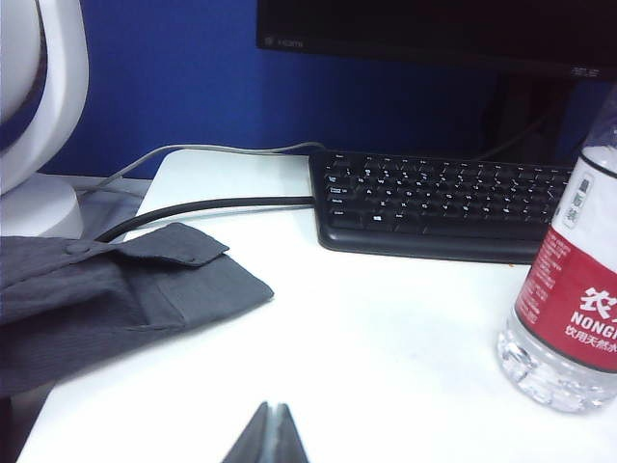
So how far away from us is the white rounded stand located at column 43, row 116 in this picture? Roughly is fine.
32 cm
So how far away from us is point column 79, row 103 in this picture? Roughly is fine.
35 cm
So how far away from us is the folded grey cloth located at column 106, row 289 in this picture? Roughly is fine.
22 cm
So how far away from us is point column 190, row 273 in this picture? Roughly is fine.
29 cm
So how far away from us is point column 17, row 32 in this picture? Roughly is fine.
28 cm
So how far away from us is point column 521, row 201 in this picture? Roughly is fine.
41 cm
